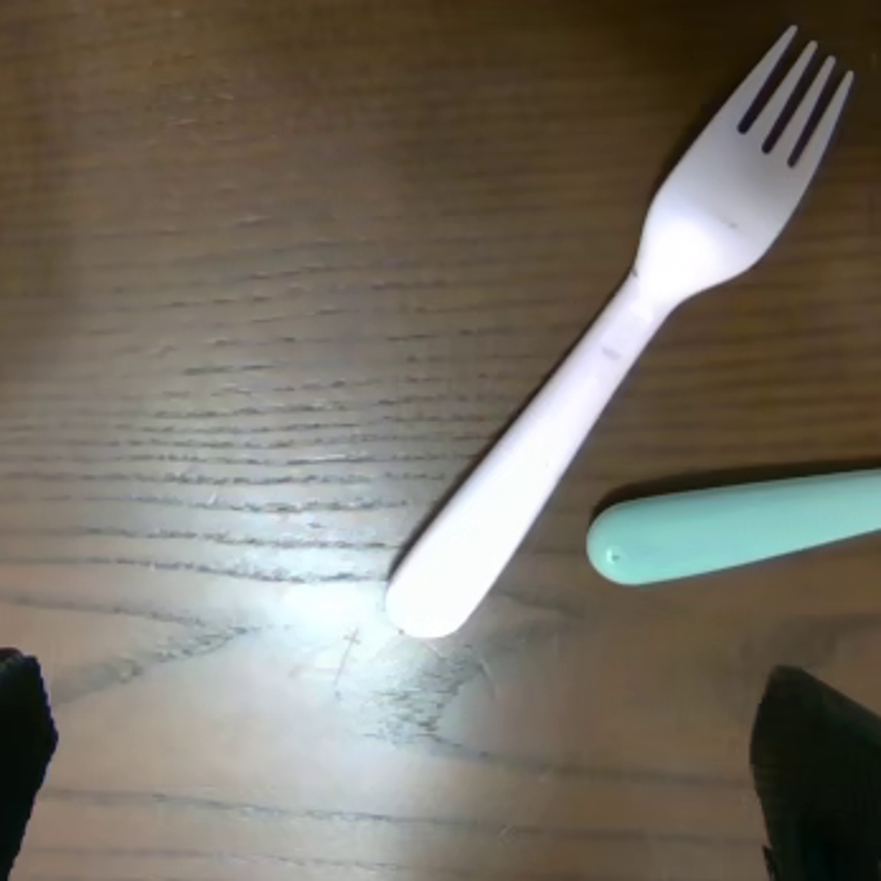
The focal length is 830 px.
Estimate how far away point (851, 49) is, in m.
0.165
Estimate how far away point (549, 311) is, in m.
0.187
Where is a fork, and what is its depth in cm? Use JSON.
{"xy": [737, 184], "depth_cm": 16.5}
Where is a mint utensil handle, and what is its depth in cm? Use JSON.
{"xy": [663, 539], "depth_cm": 19.9}
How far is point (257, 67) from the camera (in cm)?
17.4
